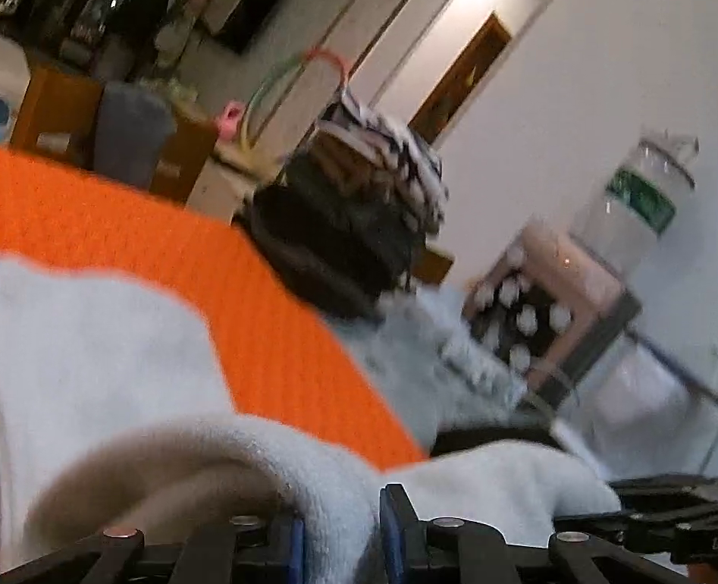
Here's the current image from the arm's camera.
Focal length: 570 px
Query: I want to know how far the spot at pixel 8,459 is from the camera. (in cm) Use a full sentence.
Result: In camera coordinates, the spot at pixel 8,459 has a depth of 27.4 centimetres.
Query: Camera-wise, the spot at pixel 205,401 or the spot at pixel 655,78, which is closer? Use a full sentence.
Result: The nearer to the camera, of the spot at pixel 205,401 and the spot at pixel 655,78, is the spot at pixel 205,401.
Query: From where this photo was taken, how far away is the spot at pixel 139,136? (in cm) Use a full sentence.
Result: Seen from the camera, the spot at pixel 139,136 lies at a depth of 90.3 centimetres.
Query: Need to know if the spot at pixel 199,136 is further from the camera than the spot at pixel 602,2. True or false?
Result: False
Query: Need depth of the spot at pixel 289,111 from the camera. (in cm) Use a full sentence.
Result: The depth of the spot at pixel 289,111 is 349.9 centimetres.
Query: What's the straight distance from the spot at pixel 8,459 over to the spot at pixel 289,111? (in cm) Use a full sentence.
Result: The distance separating the spot at pixel 8,459 and the spot at pixel 289,111 is roughly 346.4 centimetres.
